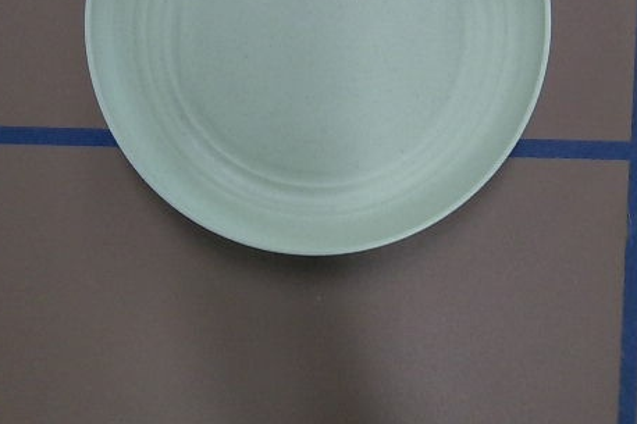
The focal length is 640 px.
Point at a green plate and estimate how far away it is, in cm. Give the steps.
Location: (319, 0)
Opposite edges: (86, 28), (548, 28)
Size in the image = 548 − 86 = 462 px
Actual size ≈ 22.9 cm
Depth = focal length × actual size ÷ size in the image = 640 × 22.9 ÷ 462 = 31.7 cm
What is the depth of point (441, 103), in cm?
34.1
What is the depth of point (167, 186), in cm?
32.4
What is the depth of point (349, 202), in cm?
33.9
